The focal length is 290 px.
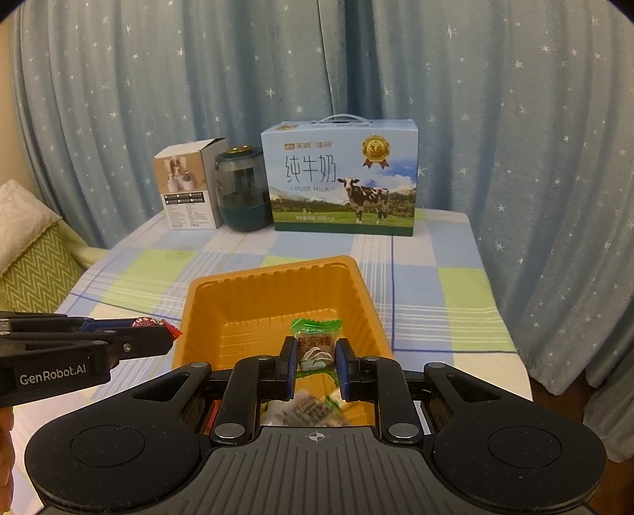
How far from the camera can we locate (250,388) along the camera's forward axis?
0.076 meters

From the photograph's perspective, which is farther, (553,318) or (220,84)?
(553,318)

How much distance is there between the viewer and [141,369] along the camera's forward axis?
338 mm

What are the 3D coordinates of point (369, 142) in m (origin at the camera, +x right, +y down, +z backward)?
(0.088, -0.220, -0.453)

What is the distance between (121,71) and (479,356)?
1.150 m

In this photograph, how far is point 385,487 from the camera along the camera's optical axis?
0.135 ft

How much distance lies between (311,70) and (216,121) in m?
0.308

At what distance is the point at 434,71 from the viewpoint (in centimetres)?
50.0

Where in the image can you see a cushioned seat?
(32, 261)

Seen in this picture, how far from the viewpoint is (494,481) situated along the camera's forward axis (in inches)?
1.45

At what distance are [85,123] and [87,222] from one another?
19.31 inches

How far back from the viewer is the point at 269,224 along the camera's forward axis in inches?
24.20

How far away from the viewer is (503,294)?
76.9 cm

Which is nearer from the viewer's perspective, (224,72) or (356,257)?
(356,257)

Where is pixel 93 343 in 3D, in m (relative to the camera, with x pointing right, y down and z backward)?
(-0.094, 0.029, -0.097)

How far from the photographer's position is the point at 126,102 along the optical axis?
68.9cm

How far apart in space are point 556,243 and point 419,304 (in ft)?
2.250

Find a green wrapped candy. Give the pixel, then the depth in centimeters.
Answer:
(316,337), 14.4 centimeters
